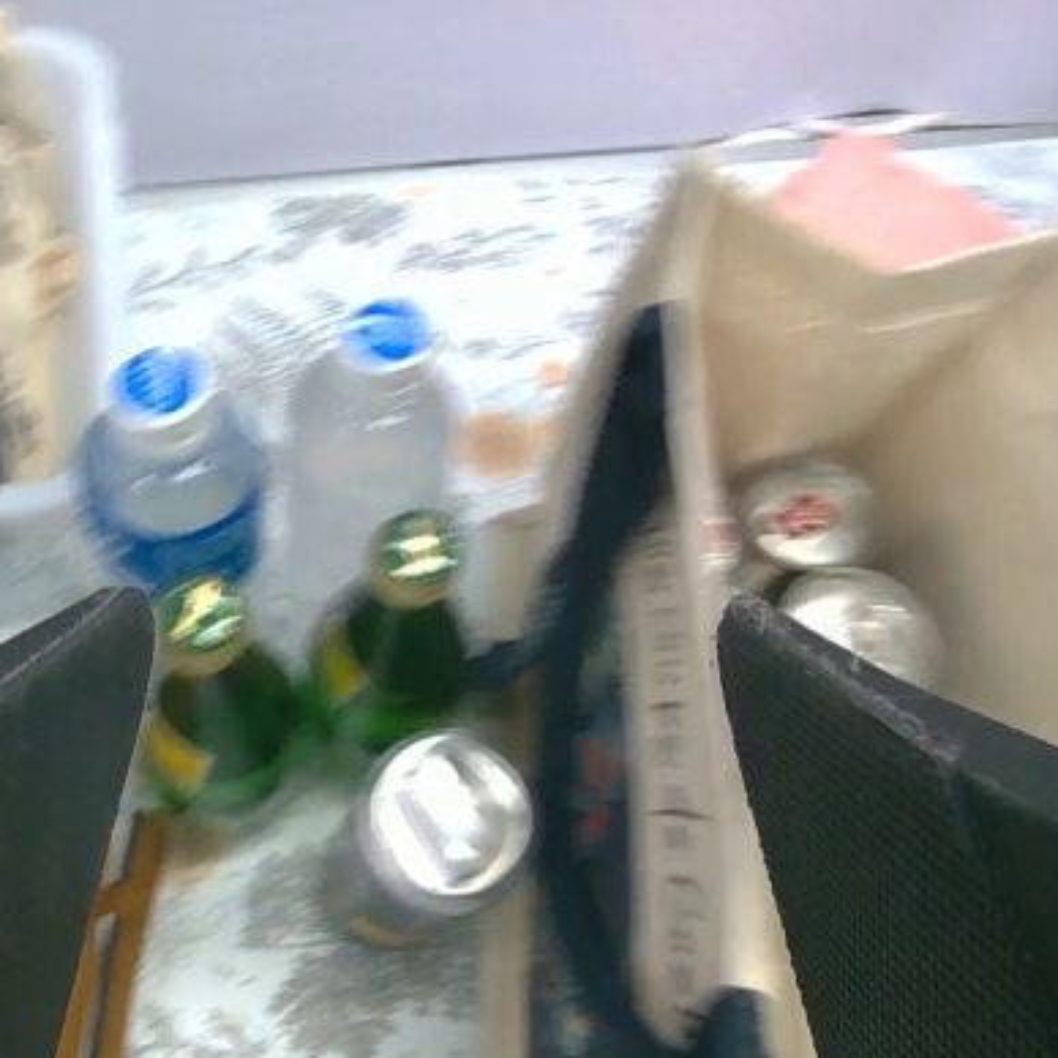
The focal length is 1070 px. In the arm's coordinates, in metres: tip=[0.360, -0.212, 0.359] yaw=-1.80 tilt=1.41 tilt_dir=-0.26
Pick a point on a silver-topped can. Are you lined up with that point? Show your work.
Silver-topped can: pixel (432, 846)
Going straight down, the gripper lands at: (309, 942)
Gap right in the picture ~ 0.030 m
Gap up in the picture ~ 0.010 m
Picture right, in the arm's axes = (cos(yaw), sin(yaw)) = (cos(-1.80), sin(-1.80)) = (-0.227, -0.974)
Picture up, in the arm's axes = (-sin(yaw), cos(yaw)) = (0.974, -0.227)
Move = gap right * picture right + gap up * picture up = 0.030 * (-0.227, -0.974) + 0.010 * (0.974, -0.227) = (0.003, -0.031) m
Target = tip + move = (0.360, -0.212) + (0.003, -0.031) = (0.363, -0.243) m
Length of the move = sqrt(0.003**2 + (-0.031)**2) = 0.031 m
Lined up (within 0.02 m)? 0.031 >= 0.02, so no
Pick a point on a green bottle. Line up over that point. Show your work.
Green bottle: pixel (388, 653)
Going straight down, the gripper lands at: (309, 942)
Gap right in the picture ~ 0.015 m
Gap up in the picture ~ 0.075 m
Picture right, in the arm's axes = (cos(yaw), sin(yaw)) = (cos(-1.80), sin(-1.80)) = (-0.227, -0.974)
Picture up, in the arm's axes = (-sin(yaw), cos(yaw)) = (0.974, -0.227)
Move = gap right * picture right + gap up * picture up = 0.015 * (-0.227, -0.974) + 0.075 * (0.974, -0.227) = (0.070, -0.032) m
Target = tip + move = (0.360, -0.212) + (0.070, -0.032) = (0.430, -0.244) m
Length of the move = sqrt(0.070**2 + (-0.032)**2) = 0.077 m
Already lined up (within 0.02 m)? 0.077 >= 0.02, so no
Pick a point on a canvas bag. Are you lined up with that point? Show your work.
Canvas bag: pixel (1007, 407)
Going straight down, the gripper lands at: (309, 942)
Gap right in the picture ~ 0.214 m
Gap up in the picture ~ 0.145 m
Picture right, in the arm's axes = (cos(yaw), sin(yaw)) = (cos(-1.80), sin(-1.80)) = (-0.227, -0.974)
Picture up, in the arm's axes = (-sin(yaw), cos(yaw)) = (0.974, -0.227)
Move = gap right * picture right + gap up * picture up = 0.214 * (-0.227, -0.974) + 0.145 * (0.974, -0.227) = (0.093, -0.241) m
Target = tip + move = (0.360, -0.212) + (0.093, -0.241) = (0.453, -0.453) m
Length of the move = sqrt(0.093**2 + (-0.241)**2) = 0.258 m
Lined up (within 0.02 m)? 0.258 >= 0.02, so no
